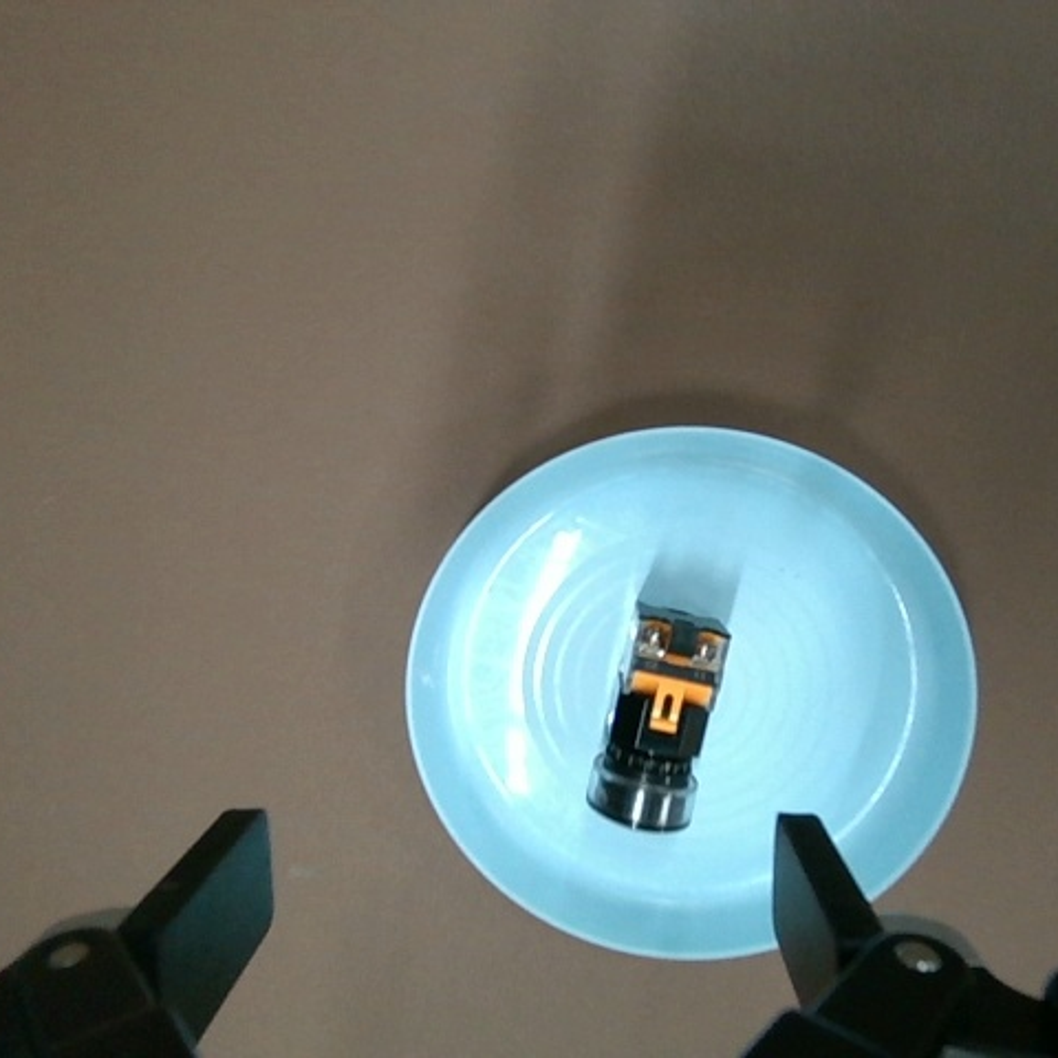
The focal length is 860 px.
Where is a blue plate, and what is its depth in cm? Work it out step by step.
Position in the image: (847, 704)
Opposite edges: (442, 816), (938, 563)
Apparent span = √((938 − 442)² + (816 − 563)²) = 557 px
Actual span ≈ 18.3 cm
Distance = focal length × actual span / apparent span = 860 × 18.3 / 557 = 28.3 cm
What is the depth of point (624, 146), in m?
0.261
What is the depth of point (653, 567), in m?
0.280
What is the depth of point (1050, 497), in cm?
27.1
